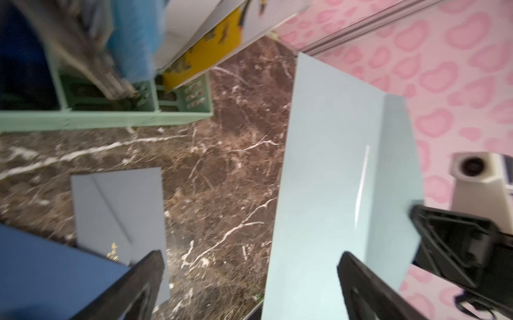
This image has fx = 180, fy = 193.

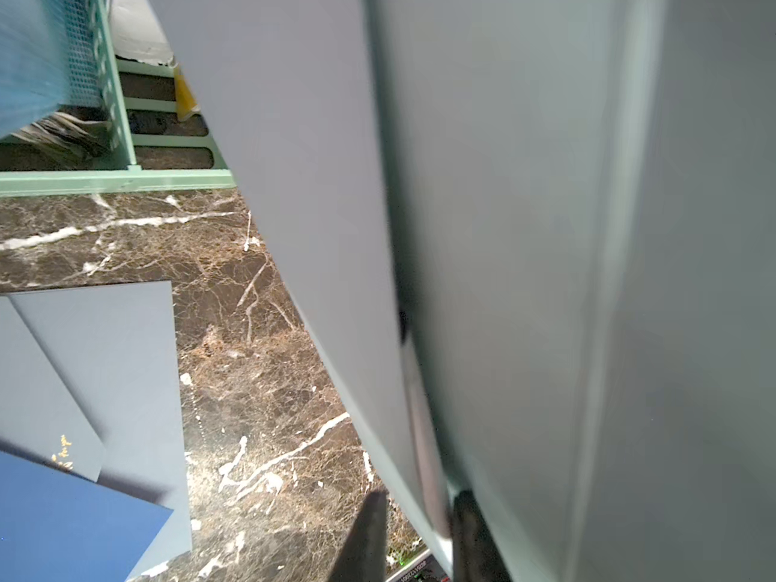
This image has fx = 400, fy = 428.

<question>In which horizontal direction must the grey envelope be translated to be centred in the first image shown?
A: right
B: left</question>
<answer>A</answer>
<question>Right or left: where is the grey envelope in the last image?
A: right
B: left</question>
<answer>B</answer>
